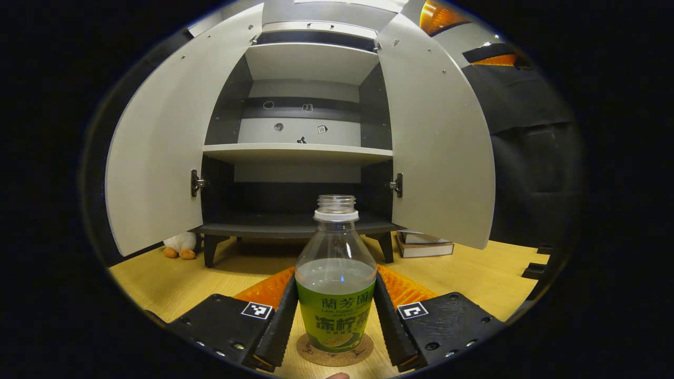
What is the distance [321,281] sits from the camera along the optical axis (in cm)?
9.4

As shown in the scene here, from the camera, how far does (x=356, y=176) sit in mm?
624

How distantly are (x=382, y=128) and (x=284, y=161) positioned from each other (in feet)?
1.009

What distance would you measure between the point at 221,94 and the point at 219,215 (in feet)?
1.207

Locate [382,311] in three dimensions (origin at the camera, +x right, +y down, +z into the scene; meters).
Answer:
(0.026, 0.085, 0.079)

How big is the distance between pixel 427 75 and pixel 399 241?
51.4 cm

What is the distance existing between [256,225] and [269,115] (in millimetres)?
456

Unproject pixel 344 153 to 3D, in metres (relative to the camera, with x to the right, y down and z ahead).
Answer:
(0.009, -0.102, 0.381)

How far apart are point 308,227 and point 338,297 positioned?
31.6 cm

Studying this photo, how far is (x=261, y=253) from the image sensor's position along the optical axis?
1.423 feet

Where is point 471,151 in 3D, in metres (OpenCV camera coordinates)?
(0.189, -0.067, 0.186)

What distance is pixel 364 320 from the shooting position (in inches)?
4.07

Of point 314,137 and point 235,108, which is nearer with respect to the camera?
point 235,108

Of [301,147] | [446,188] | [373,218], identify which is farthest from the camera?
[373,218]

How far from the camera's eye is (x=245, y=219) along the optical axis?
1.361ft

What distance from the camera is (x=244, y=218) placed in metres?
0.426

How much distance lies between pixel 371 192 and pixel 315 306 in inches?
18.40

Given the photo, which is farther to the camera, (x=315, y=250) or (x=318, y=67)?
(x=318, y=67)

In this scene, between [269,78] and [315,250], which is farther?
[269,78]

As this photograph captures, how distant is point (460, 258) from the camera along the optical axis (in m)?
0.393

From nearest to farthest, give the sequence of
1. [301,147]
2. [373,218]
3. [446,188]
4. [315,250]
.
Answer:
[315,250] < [446,188] < [301,147] < [373,218]

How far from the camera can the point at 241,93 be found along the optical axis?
0.425 meters

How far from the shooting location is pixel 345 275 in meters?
0.097
